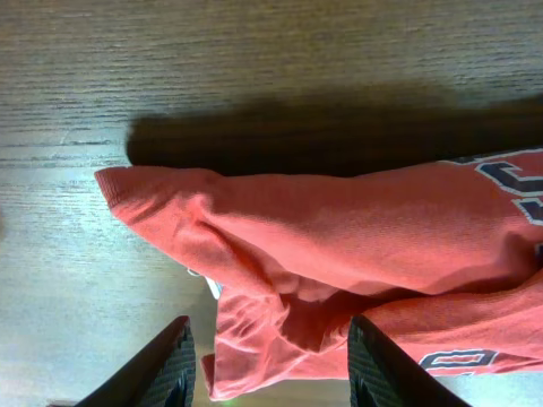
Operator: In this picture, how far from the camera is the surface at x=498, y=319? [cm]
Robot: Maybe 13 cm.
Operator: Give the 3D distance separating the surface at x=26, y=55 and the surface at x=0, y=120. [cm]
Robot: Looks like 4 cm.
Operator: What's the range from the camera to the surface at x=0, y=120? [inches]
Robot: Estimated at 6 in.
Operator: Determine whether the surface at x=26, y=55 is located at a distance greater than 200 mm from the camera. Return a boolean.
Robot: False
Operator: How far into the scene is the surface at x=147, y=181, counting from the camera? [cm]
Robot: It's about 15 cm away.
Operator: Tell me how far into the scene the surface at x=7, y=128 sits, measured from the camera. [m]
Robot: The camera is 0.16 m from the surface at x=7, y=128.
